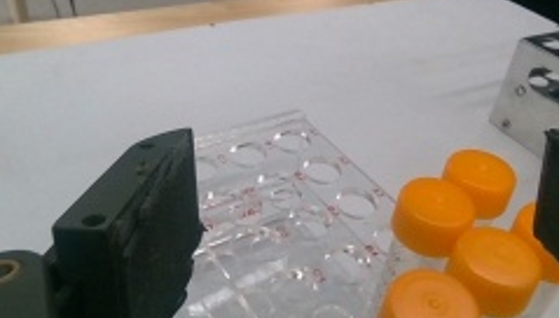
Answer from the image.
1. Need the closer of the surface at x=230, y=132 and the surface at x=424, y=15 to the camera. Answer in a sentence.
Of the two, the surface at x=230, y=132 and the surface at x=424, y=15, the one nearest the camera is the surface at x=230, y=132.
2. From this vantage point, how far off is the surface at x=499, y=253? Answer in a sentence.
From the lens, the surface at x=499, y=253 is about 12 cm away.
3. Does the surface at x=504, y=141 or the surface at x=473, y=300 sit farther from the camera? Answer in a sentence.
Of the surface at x=504, y=141 and the surface at x=473, y=300, the one sitting further away is the surface at x=504, y=141.
